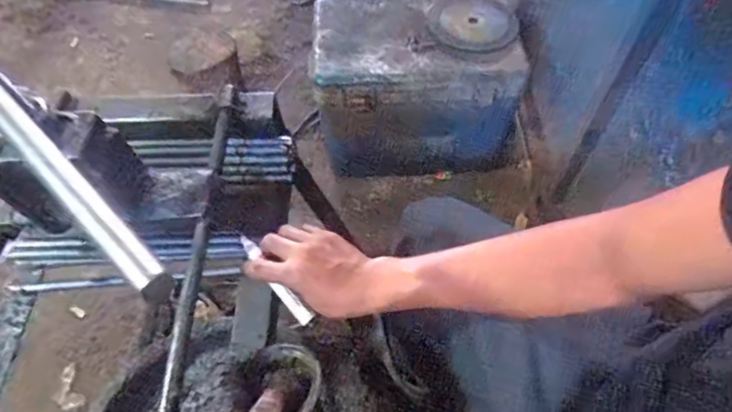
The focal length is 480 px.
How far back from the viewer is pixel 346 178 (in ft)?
4.764

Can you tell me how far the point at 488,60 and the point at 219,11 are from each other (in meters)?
1.196

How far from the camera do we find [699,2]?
1.642 feet

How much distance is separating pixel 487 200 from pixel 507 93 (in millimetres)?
405

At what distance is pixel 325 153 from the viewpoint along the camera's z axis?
140.4 cm

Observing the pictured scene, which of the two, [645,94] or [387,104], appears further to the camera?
[387,104]

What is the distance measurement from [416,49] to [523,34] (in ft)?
0.792

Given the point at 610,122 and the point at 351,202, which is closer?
the point at 610,122

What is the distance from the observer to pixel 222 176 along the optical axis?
1.905 feet

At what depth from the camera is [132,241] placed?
0.253 m

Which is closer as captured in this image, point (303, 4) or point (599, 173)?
point (599, 173)

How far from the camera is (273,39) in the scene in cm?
163.7

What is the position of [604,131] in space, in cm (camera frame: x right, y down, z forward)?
(49.9, -15.5, 98.6)

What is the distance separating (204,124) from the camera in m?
0.578

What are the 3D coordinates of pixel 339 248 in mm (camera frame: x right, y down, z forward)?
(-27, 45, 505)

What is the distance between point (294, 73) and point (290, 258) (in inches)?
48.97

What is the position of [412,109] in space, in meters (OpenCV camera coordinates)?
(0.111, -0.233, 1.146)

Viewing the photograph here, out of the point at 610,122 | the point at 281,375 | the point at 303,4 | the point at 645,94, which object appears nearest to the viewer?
the point at 281,375

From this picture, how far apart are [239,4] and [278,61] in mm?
389

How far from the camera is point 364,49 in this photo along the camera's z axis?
1081mm

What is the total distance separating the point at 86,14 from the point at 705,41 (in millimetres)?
1900

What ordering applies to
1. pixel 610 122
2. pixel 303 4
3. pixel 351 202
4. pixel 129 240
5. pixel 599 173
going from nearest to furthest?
pixel 129 240
pixel 610 122
pixel 599 173
pixel 351 202
pixel 303 4

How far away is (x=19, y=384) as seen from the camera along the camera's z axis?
41.53 inches
